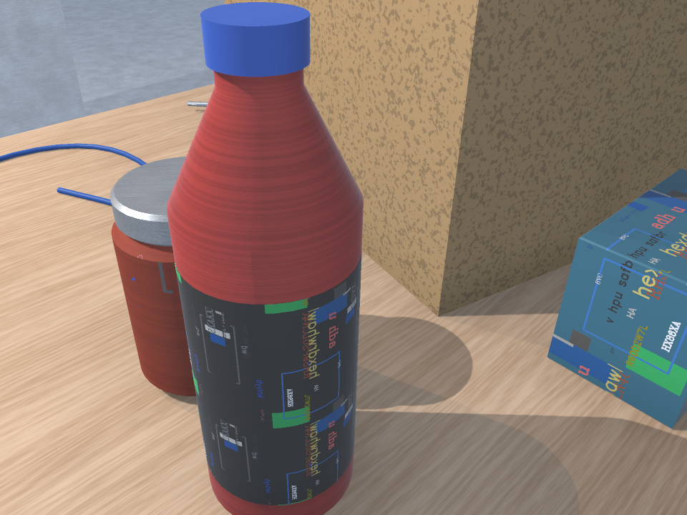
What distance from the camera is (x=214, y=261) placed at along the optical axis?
18.1cm

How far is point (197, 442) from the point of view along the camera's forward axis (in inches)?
11.22

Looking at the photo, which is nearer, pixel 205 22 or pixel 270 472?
pixel 205 22

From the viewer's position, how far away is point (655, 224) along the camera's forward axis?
0.305m

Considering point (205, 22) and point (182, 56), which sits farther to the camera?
point (182, 56)

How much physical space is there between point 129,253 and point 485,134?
0.589 ft

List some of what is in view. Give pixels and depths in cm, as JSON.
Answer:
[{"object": "bottle", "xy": [269, 271], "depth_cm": 18.0}]

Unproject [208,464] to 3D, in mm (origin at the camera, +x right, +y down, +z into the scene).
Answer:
(-55, 85, 254)

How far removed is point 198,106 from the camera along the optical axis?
633 mm

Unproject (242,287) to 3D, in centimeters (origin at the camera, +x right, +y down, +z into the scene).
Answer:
(-3.0, 0.9, 18.4)

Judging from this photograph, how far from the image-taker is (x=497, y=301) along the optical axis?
1.240 ft

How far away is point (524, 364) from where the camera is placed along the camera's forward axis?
33.2cm

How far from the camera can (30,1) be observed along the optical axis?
122.5 centimetres

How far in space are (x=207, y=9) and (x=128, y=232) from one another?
0.381 feet

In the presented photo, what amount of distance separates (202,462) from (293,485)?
0.059 metres

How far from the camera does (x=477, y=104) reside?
29.8 cm

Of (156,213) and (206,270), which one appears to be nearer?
(206,270)

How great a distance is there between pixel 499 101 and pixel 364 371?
15.3 cm
